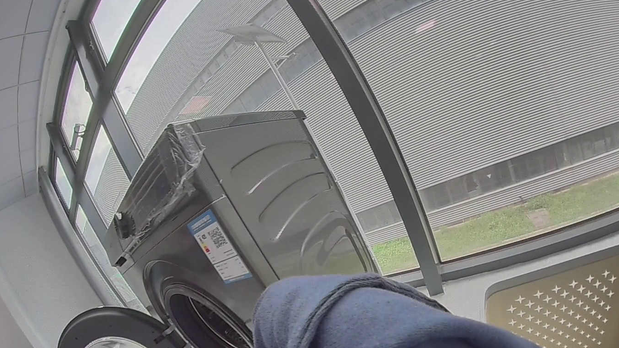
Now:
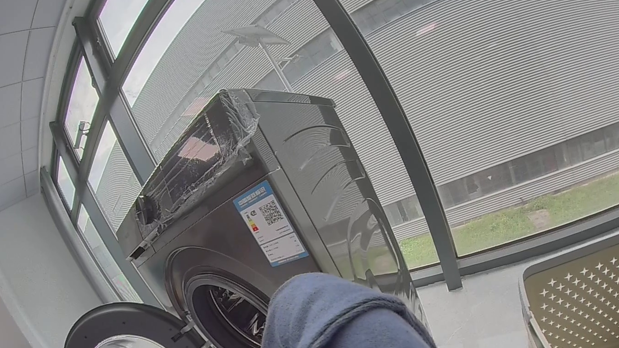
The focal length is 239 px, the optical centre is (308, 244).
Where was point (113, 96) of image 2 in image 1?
[106, 100]
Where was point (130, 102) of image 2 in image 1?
[124, 103]
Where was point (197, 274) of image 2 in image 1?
[170, 284]
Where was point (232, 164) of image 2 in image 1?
[180, 195]
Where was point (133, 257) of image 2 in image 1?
[117, 265]
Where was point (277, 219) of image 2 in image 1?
[223, 243]
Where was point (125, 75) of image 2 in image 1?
[117, 78]
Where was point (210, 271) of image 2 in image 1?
[180, 282]
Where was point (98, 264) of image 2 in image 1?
[97, 262]
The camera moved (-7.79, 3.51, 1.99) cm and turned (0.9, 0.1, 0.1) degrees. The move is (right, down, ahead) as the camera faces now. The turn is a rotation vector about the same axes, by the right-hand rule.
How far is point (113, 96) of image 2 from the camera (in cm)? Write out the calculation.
In image 1: (106, 100)
Lens distortion: too large to triangulate
Estimated depth ≈ 125.9 cm
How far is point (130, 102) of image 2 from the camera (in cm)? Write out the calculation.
In image 1: (124, 103)
Lens distortion: too large to triangulate
Estimated depth ≈ 131.5 cm
